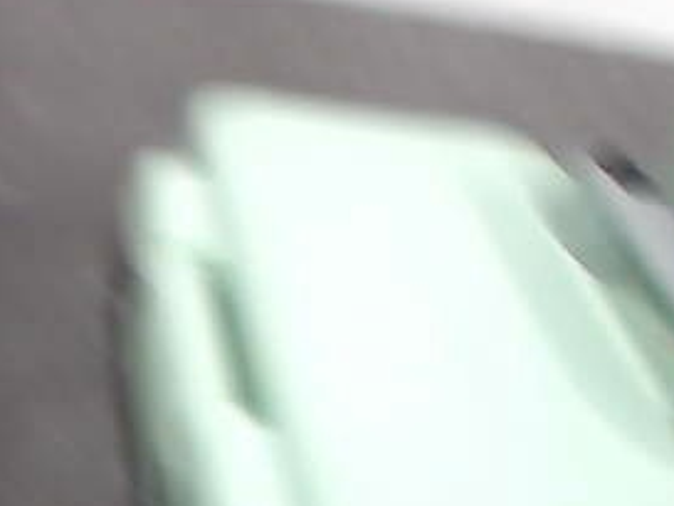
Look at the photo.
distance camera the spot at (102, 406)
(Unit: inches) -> approximately 16.6 inches
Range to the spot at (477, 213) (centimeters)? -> approximately 43.5 centimeters
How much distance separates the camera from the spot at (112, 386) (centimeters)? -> approximately 43.1 centimeters
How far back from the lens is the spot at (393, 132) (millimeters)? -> approximately 470 millimeters
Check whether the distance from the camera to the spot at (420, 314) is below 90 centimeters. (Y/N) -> Y
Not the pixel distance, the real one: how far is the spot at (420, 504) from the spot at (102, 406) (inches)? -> approximately 6.4 inches
